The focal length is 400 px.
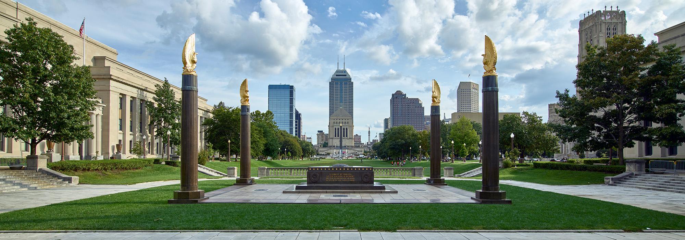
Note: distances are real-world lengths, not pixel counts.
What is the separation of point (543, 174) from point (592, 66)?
10996 millimetres

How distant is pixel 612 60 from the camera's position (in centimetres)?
3412

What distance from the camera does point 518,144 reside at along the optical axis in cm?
6850

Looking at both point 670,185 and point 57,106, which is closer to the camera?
point 670,185

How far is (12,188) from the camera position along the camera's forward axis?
78.4ft

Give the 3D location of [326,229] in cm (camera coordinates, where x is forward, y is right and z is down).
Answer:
(1070, -43, 291)

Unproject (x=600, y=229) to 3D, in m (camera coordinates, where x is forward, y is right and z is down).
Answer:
(10.98, 7.02, 2.97)

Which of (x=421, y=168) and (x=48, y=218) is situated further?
(x=421, y=168)

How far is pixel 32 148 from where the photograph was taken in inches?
1208

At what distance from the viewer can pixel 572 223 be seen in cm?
1178

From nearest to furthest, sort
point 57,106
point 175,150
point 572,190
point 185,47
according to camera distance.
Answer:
point 185,47 < point 572,190 < point 57,106 < point 175,150

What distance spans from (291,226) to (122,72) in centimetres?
5397

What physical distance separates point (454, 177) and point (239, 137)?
144 feet

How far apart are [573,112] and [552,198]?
20.5m

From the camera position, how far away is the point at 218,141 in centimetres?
7412

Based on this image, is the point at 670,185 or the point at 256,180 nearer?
the point at 670,185

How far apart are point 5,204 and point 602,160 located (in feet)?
171

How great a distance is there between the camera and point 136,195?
19.6 metres

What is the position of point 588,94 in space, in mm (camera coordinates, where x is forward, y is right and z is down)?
(35344, 21575, -2207)

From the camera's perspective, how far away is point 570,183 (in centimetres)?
3144

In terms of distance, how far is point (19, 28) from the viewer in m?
30.0

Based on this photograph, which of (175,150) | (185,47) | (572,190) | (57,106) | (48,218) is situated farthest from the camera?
(175,150)

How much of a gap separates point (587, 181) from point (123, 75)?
183 ft
